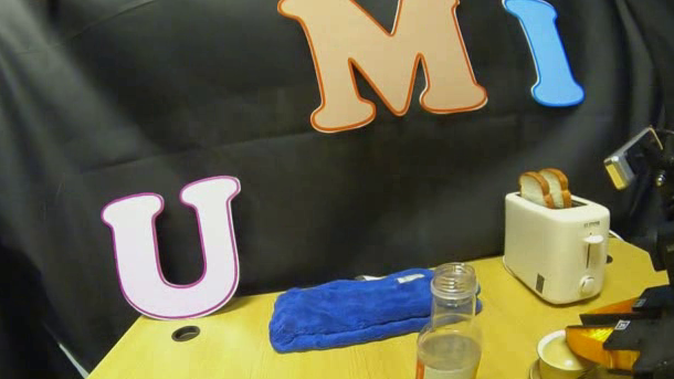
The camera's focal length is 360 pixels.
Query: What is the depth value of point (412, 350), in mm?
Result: 429
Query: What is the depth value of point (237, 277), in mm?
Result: 607
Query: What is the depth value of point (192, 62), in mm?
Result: 551
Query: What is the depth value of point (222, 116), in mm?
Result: 584
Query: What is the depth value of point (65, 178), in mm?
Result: 532
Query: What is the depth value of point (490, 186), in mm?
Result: 657
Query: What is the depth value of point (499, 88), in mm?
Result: 611
